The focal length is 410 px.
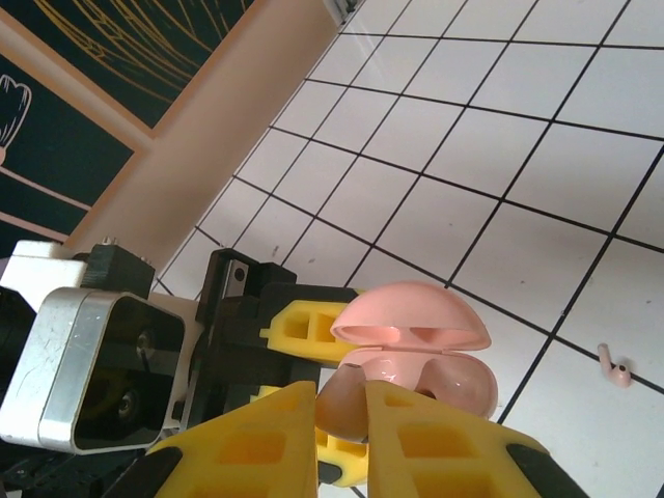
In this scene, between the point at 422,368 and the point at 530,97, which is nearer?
the point at 422,368

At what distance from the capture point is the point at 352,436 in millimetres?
93

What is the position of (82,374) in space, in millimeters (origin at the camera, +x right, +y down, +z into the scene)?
(-62, 30, 100)

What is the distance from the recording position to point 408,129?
509 mm

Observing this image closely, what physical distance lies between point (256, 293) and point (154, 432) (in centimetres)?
7.3

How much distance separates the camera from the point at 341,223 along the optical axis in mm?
495

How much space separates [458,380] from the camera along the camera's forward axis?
0.116 metres

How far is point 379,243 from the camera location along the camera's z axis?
0.456 metres

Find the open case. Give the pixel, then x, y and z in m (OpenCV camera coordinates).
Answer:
(436, 367), at (0.029, 0.032, 0.115)

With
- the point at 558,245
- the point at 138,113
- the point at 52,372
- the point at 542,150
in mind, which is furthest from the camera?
the point at 138,113

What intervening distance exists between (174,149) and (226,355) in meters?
0.577

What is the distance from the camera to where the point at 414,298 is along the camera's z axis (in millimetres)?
117

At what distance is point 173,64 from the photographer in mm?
608

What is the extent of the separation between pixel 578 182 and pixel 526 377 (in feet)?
0.609

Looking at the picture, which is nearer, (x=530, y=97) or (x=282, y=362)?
(x=282, y=362)

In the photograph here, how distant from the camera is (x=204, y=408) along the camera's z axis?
0.150 m

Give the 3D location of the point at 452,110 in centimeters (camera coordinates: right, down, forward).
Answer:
(14.5, -17.0, 48.7)

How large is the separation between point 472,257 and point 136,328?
13.30 inches
